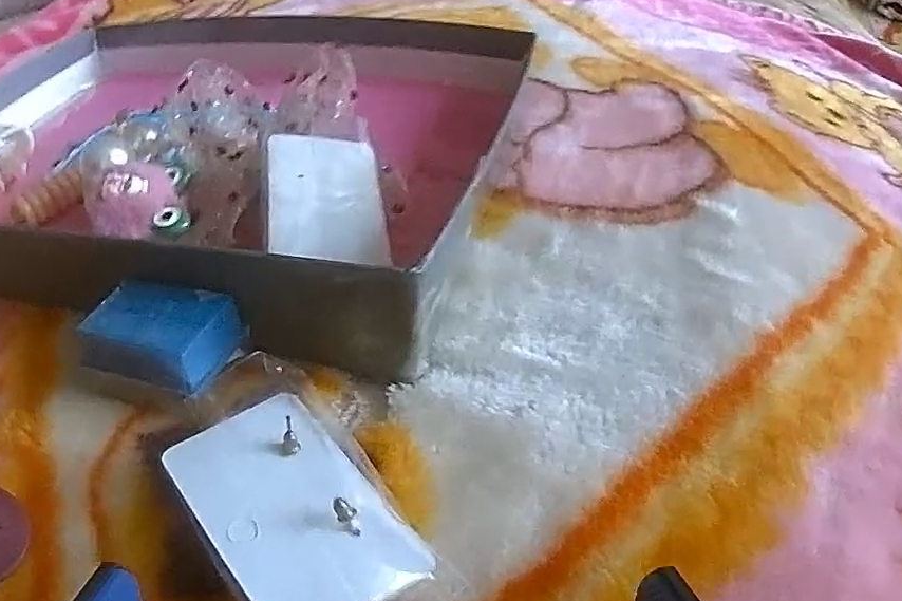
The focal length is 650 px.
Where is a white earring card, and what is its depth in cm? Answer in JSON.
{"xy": [296, 526], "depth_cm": 14.3}
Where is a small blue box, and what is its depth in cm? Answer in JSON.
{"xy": [172, 340], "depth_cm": 16.6}
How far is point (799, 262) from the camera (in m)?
0.219
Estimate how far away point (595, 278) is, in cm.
21.6
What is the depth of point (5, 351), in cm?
20.3
